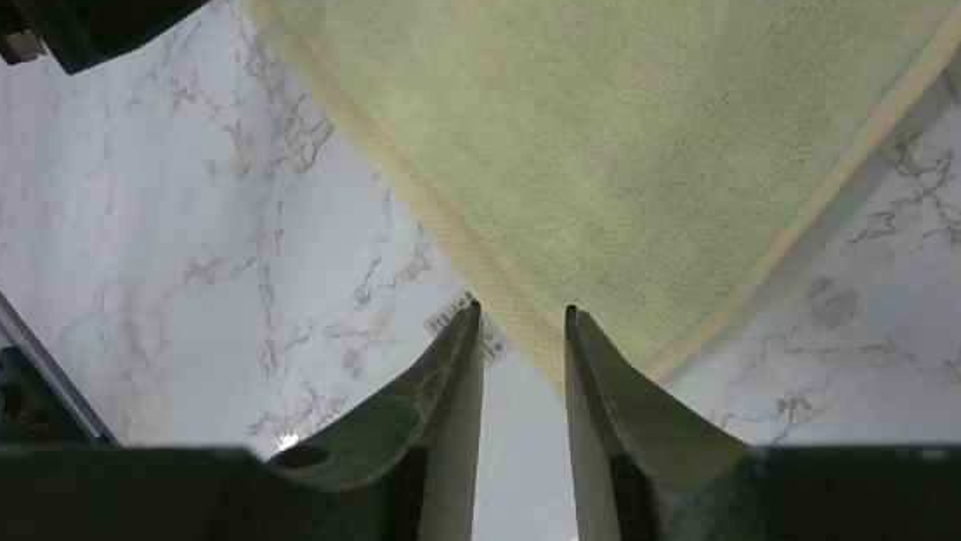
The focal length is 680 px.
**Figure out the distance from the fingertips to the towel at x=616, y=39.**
approx. 10.1 centimetres

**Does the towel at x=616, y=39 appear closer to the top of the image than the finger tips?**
yes

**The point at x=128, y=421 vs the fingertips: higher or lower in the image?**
lower

